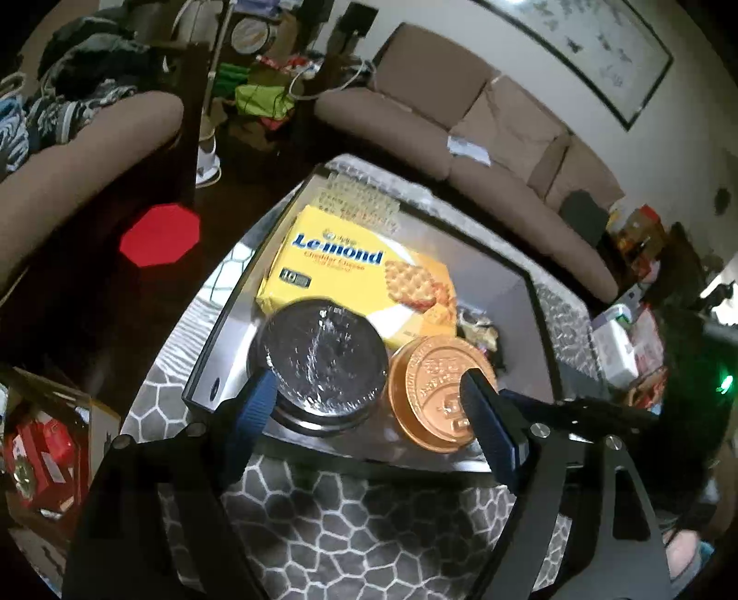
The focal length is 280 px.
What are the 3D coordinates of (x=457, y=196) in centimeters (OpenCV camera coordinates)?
(36.9, -41.5, 107.3)

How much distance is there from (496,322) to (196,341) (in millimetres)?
399

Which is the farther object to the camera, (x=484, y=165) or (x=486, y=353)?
(x=484, y=165)

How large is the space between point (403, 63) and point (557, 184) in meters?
1.126

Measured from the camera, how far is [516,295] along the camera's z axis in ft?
1.238

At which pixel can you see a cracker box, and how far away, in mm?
[342,273], 287 mm

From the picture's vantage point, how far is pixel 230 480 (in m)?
0.064

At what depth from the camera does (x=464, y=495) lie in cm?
25.6

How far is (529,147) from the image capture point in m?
1.229

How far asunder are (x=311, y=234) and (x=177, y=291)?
50.8 cm

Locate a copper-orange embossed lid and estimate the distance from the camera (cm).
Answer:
(438, 393), 16.6 cm

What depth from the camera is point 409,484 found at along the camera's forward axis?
246 mm

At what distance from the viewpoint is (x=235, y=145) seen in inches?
44.21

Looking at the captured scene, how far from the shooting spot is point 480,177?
1030mm

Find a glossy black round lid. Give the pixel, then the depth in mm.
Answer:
(323, 353), 147 mm

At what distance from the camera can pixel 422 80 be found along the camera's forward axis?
1.177 m

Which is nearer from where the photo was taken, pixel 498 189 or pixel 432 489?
pixel 432 489

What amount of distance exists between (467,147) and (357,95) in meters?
0.575

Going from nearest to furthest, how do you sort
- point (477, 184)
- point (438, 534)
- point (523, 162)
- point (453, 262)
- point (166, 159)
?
point (438, 534) < point (453, 262) < point (166, 159) < point (477, 184) < point (523, 162)

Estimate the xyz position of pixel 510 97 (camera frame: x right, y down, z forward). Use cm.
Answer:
(77.2, -107.7, 110.3)
